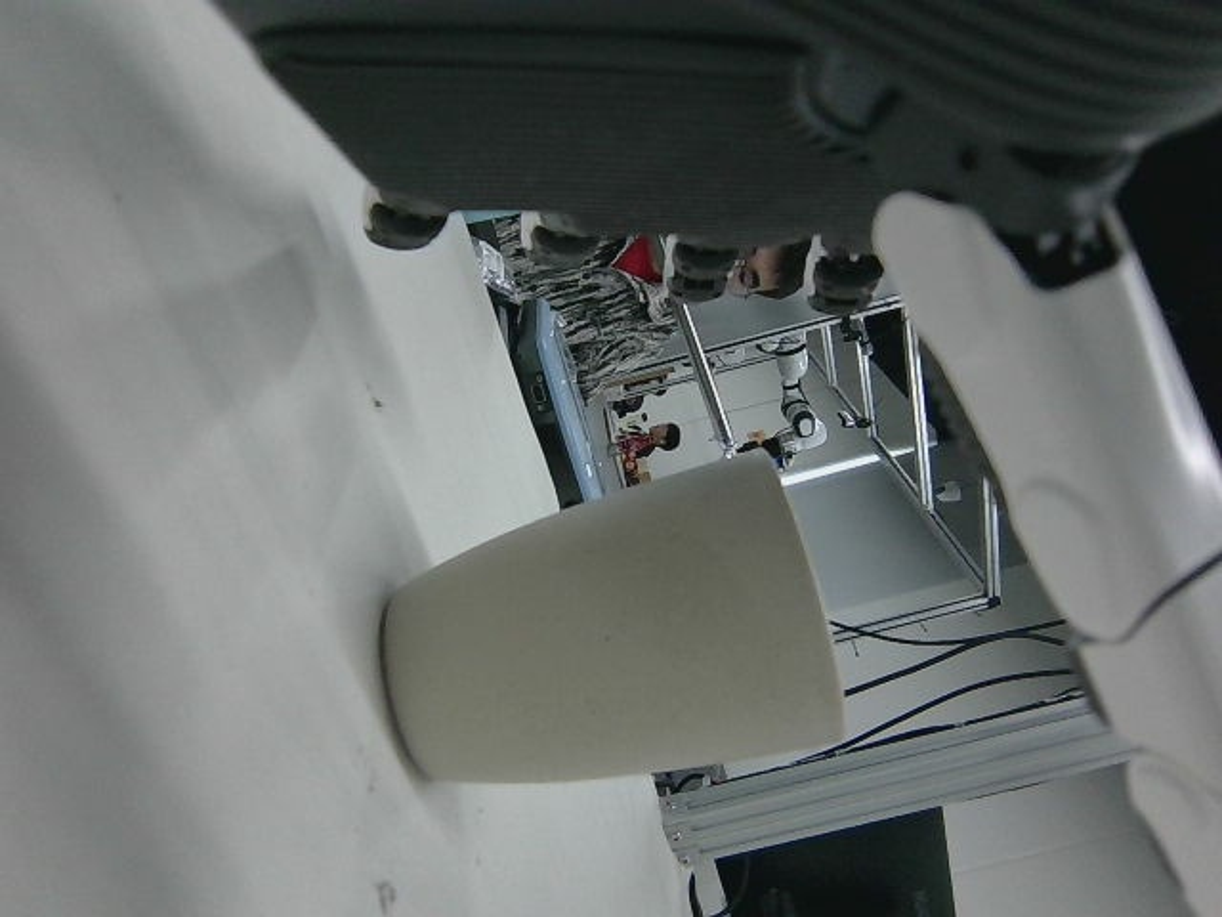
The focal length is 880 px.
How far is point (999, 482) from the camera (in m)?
0.080
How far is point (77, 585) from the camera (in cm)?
11.8
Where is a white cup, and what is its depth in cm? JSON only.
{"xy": [638, 631], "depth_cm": 20.2}
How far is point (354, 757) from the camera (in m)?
0.190
